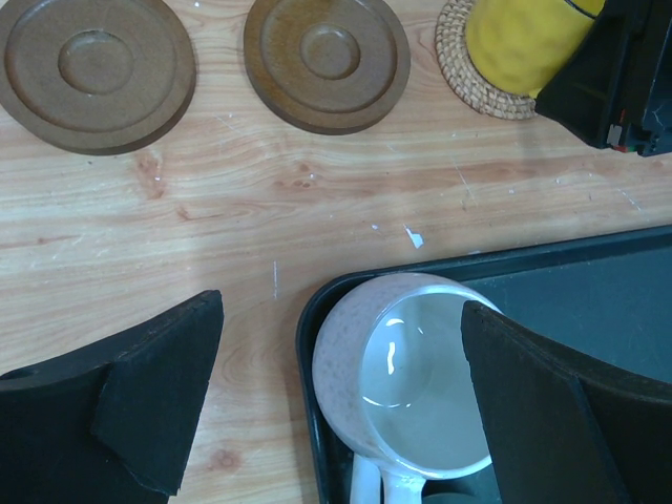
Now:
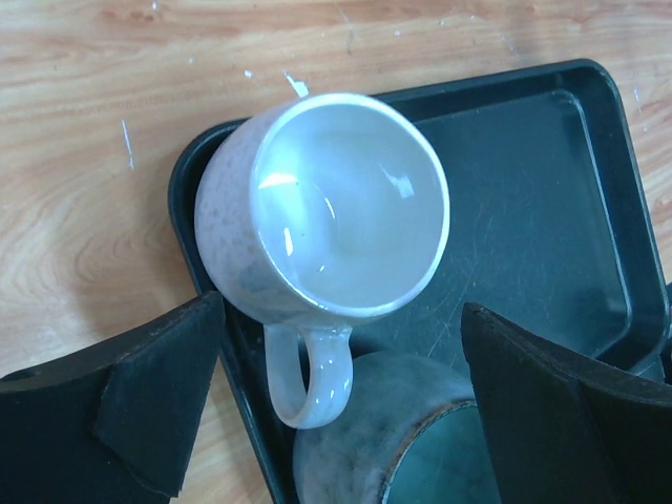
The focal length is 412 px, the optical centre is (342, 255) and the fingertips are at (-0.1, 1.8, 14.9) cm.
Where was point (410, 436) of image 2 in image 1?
out of view
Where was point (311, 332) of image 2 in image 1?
[389, 477]
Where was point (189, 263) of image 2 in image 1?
[302, 377]
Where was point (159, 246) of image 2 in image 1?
[283, 361]
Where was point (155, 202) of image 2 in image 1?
[287, 325]
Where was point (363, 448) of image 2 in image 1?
out of view
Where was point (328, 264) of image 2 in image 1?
[419, 399]
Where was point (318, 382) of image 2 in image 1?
out of view
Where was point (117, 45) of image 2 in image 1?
[280, 205]
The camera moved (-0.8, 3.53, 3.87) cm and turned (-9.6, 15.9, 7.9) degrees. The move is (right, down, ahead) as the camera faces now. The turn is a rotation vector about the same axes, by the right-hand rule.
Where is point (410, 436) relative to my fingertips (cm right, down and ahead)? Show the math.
In image 1: out of view, so can't triangulate
Estimated depth ≈ 14.7 cm
Right of the camera = (x - centre x) · depth / focal length = (410 - 342) · 14.7 / 412 = 2.4 cm
Down from the camera = (y - centre y) · depth / focal length = (436 - 255) · 14.7 / 412 = 6.5 cm
Offset = (right, down, depth) - fingertips = (2.4, 6.5, 14.7) - (-0.1, 1.8, 14.9) = (2.5, 4.7, -0.2) cm
Would closing now pinch that exact spot? no
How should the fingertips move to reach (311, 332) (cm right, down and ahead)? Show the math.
In image 1: (389, 477)
Lens distortion: small
Without the rotation = (389, 477) rotated by (9.6, -15.9, -7.9) degrees = (298, 394)
Parallax in y = 394 - 332 = 62 px
Pixels from centre = 394 - 255 = 139 px
Depth = (focal length · move down - pixels from centre · move ahead) / parallax = (412 · 3.53 - 139 · 3.87) / 62 = (1454.36 - 537.93) / 62 = 916.43 / 62 = 14.8 cm
Right of the camera = (x - centre x) · depth / focal length = (311 - 342) · 14.8 / 412 = -1.1 cm
Down from the camera = (y - centre y) · depth / focal length = (332 - 255) · 14.8 / 412 = 2.8 cm
Offset = (right, down, depth) - fingertips = (-1.1, 2.8, 14.8) - (-0.1, 1.8, 14.9) = (-1.0, 1.0, -0.1) cm
Would closing now pinch that exact spot? yes
